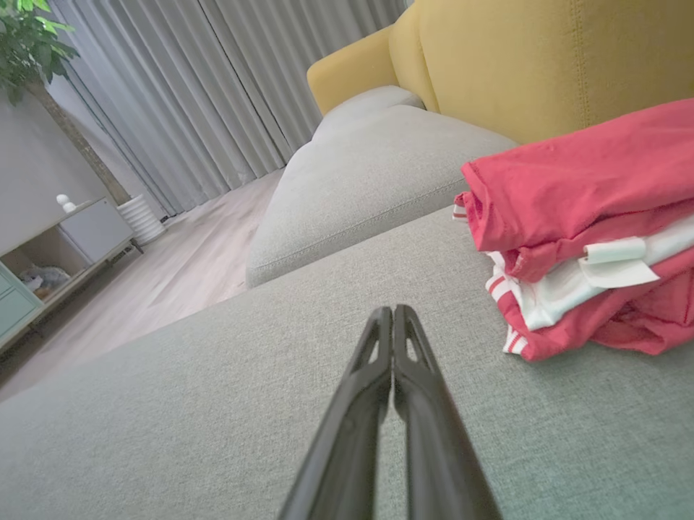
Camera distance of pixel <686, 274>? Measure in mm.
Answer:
About 142 millimeters.
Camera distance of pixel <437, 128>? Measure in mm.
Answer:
About 795 millimeters.
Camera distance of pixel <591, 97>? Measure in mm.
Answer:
About 460 millimeters.
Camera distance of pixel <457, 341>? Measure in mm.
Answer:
About 207 millimeters.
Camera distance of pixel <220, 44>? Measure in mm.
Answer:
About 3258 millimeters.
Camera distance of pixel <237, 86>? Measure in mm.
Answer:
About 3399 millimeters.
